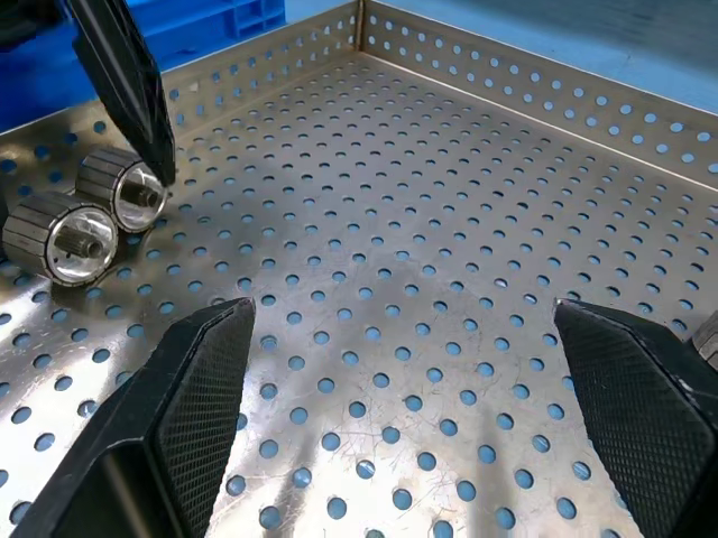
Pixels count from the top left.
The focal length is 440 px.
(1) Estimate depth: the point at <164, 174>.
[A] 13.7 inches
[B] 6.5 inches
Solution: [B] 6.5 inches
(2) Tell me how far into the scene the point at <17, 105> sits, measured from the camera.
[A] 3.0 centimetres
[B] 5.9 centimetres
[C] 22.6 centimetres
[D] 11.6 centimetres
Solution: [C] 22.6 centimetres
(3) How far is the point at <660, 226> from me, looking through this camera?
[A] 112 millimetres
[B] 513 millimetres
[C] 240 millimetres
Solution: [C] 240 millimetres
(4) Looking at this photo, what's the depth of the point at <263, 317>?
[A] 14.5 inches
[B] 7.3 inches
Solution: [B] 7.3 inches
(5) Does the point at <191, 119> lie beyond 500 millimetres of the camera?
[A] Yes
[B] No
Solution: [B] No
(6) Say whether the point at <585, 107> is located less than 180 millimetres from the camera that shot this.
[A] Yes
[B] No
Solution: [B] No
